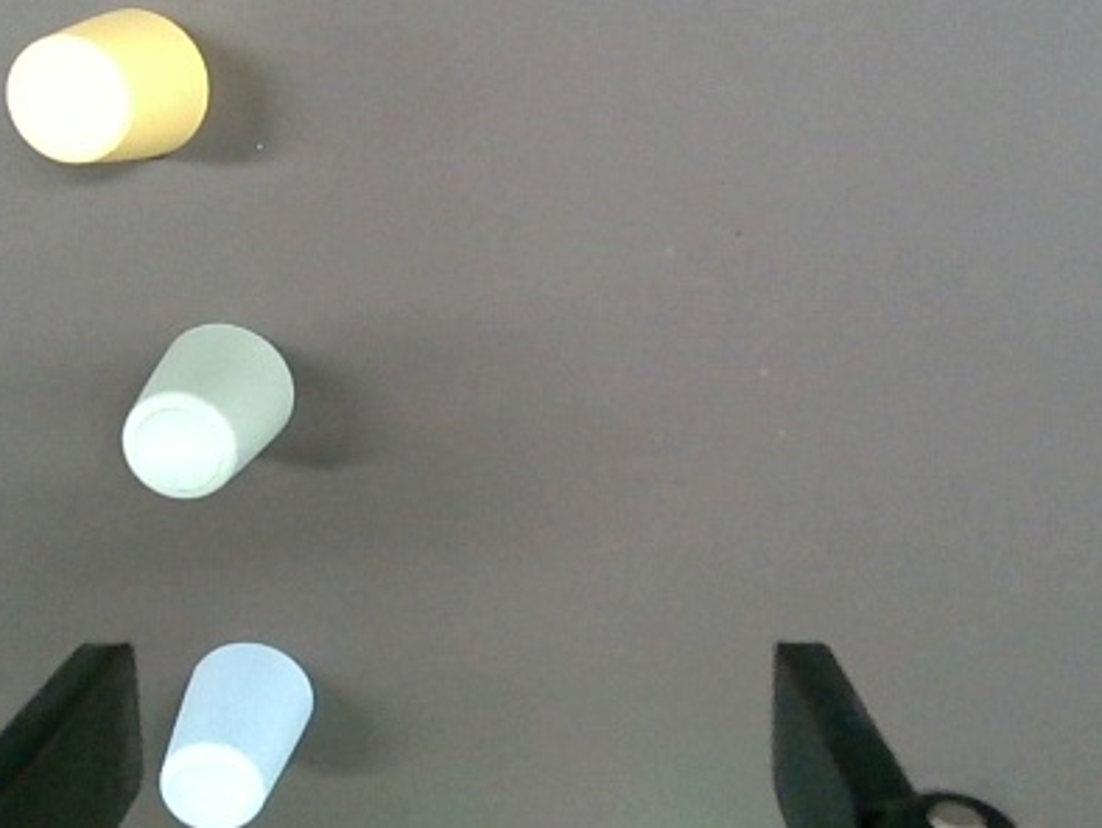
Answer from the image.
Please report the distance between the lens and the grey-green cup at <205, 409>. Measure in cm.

Roughly 49.7 cm

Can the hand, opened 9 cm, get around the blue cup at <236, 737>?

Yes

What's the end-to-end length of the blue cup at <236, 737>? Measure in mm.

Roughly 102 mm

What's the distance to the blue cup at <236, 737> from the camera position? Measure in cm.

Roughly 57.9 cm

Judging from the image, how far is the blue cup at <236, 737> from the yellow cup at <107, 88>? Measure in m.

Roughly 0.346 m

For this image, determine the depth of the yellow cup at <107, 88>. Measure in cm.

Roughly 47.1 cm

